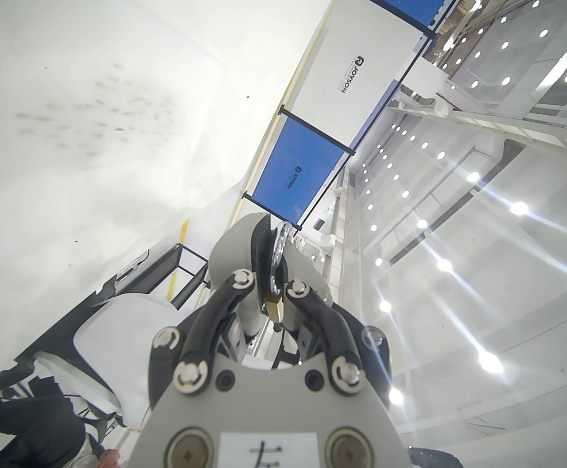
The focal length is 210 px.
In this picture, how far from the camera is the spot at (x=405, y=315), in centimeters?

Its depth is about 756.9 centimeters.

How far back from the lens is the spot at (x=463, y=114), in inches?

272.9 inches from the camera.

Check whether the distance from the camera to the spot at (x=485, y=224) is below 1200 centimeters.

Yes.

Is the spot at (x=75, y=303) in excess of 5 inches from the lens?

Yes.

